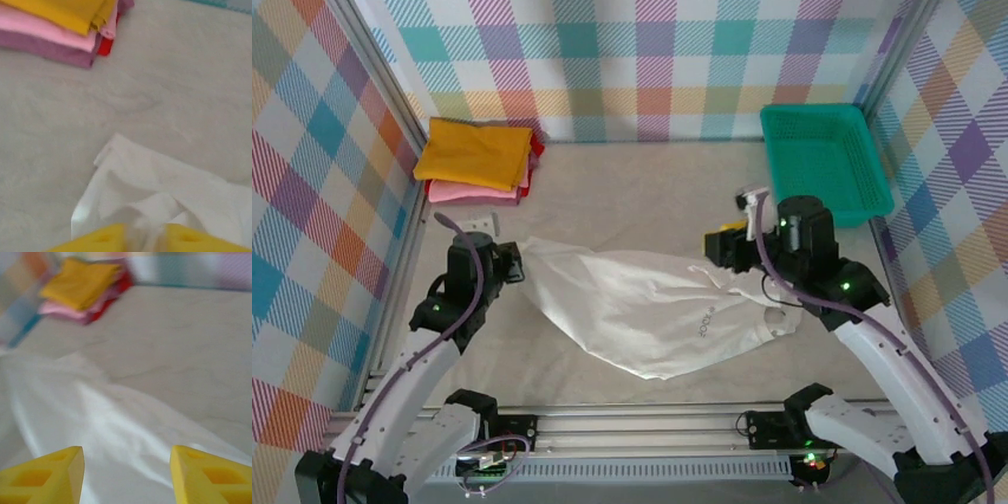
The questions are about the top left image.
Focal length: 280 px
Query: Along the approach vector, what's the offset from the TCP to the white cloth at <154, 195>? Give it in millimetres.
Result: ~163 millimetres.
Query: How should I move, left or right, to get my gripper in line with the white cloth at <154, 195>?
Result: Right.
